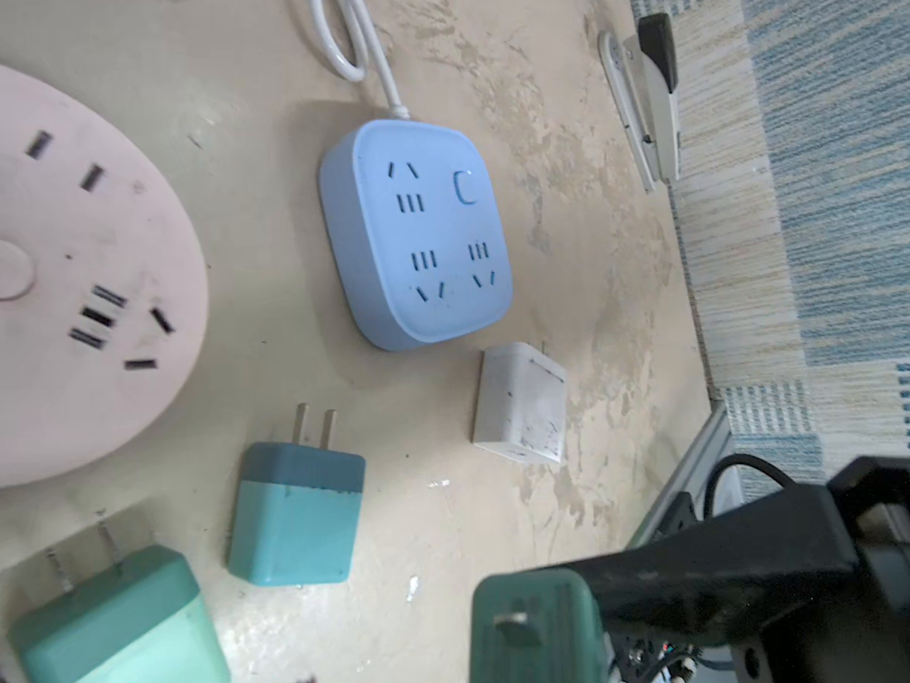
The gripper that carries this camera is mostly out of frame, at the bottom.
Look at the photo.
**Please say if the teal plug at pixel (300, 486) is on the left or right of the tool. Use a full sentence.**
Measured against the claw, the teal plug at pixel (300, 486) lies left.

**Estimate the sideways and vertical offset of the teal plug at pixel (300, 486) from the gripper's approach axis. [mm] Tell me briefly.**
Go 59 mm to the left and 29 mm down.

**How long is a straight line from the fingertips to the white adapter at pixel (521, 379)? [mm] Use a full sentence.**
Measured from the fingertips, the white adapter at pixel (521, 379) is 199 mm away.

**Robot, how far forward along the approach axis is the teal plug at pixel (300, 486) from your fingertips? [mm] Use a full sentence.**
To be level with the teal plug at pixel (300, 486), the gripper must still advance 85 mm.

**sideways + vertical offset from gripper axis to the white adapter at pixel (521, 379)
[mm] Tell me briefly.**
Move 32 mm to the right and 45 mm down.

